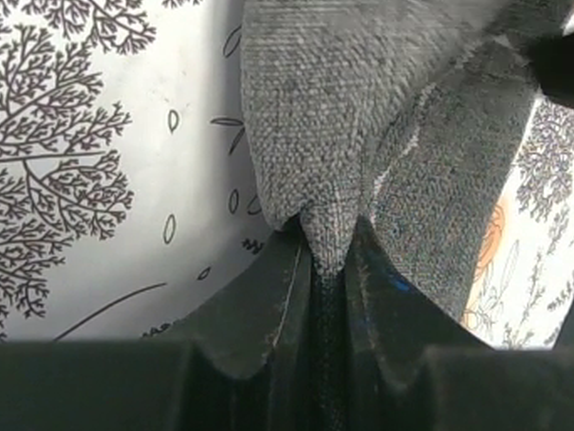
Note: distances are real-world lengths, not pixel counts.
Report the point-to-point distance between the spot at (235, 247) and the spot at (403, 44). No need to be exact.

6 cm.

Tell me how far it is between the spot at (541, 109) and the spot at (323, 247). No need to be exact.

14 cm.

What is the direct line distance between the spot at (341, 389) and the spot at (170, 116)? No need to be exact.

6 cm.

